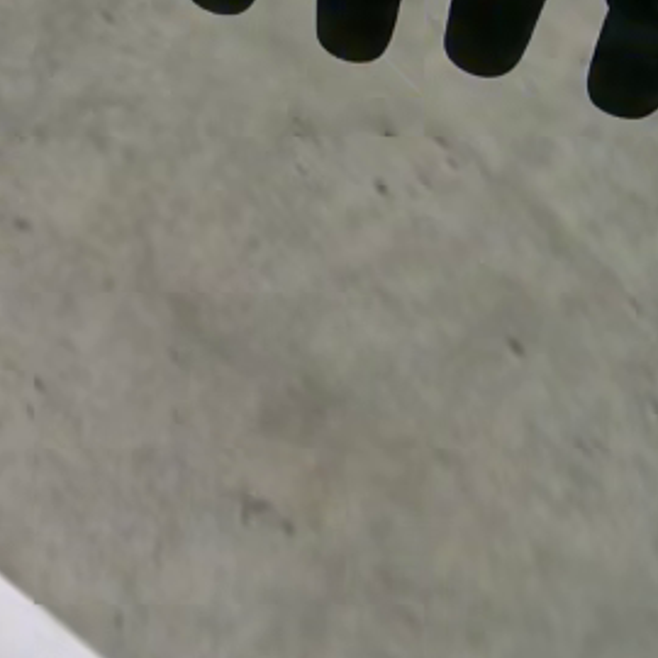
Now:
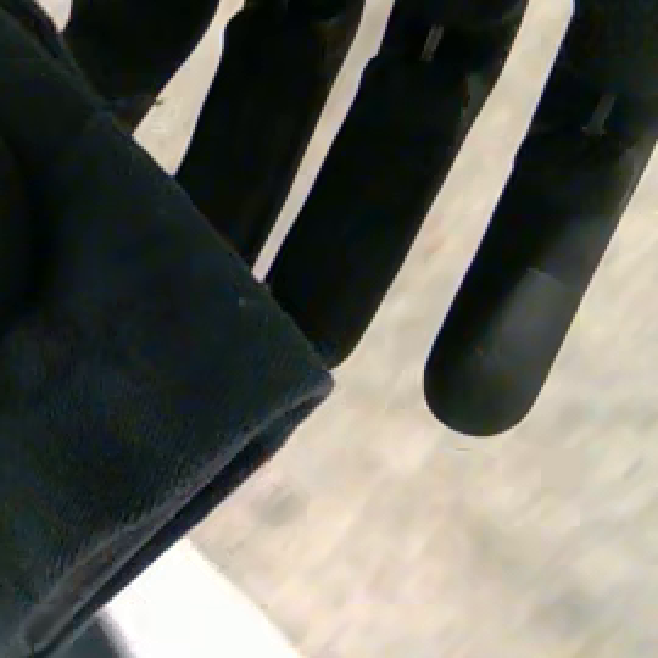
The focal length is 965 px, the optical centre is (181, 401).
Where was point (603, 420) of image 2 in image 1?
[335, 128]
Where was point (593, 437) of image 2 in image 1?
[323, 154]
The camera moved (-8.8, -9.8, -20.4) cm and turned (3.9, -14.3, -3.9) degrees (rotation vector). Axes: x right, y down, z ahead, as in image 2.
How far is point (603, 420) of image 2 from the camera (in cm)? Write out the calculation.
Match in image 1: (335, 128)
Lens distortion: small
Without the rotation = (335, 128) rotated by (-3.9, 14.3, 3.9) degrees = (611, 200)
Parallax in y = 200 - 420 = -220 px
Pixels from centre = 200 - 401 = -201 px
Depth = (focal length · move down - pixels from centre · move ahead) / parallax = (965 · (-9.8) - (-201) · (-20.4)) / (-220) = (-9457 - 4100.4) / (-220) = -13557.4 / (-220) = 61.6 cm
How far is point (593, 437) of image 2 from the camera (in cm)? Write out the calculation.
Match in image 1: (323, 154)
Lens distortion: small
Without the rotation = (323, 154) rotated by (-3.9, 14.3, 3.9) degrees = (595, 227)
Parallax in y = 227 - 437 = -210 px
Pixels from centre = 227 - 401 = -174 px
Depth = (focal length · move down - pixels from centre · move ahead) / parallax = (965 · (-9.8) - (-174) · (-20.4)) / (-210) = (-9457 - 3549.6) / (-210) = -13006.6 / (-210) = 61.9 cm
